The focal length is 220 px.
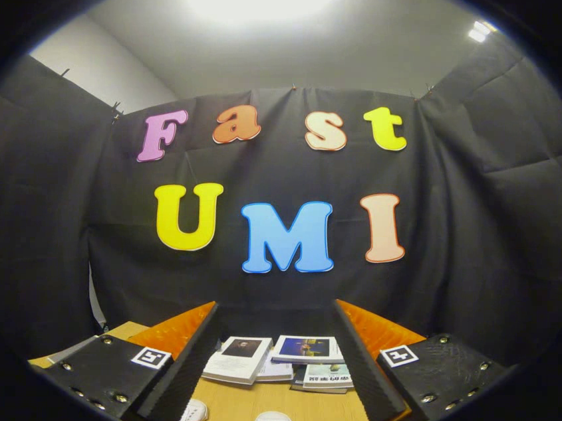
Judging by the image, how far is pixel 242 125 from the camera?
0.960 metres

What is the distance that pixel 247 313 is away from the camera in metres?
0.784

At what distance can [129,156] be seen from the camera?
0.967 metres

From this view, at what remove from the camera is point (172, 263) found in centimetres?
83.9

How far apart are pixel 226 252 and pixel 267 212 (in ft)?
0.801

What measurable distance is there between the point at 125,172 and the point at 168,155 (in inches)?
11.59

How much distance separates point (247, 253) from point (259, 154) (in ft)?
1.593

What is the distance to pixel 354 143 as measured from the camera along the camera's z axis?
948 mm

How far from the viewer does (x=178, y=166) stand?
36.60 inches

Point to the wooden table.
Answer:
(237, 406)

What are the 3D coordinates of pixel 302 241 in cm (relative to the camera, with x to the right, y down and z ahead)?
(8.3, 13.8, 83.8)

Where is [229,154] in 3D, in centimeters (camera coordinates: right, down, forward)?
(-22.9, -28.9, 92.5)

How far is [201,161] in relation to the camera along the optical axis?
0.926 meters

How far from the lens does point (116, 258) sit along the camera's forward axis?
85.0 cm

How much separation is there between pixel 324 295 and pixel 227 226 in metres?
0.503
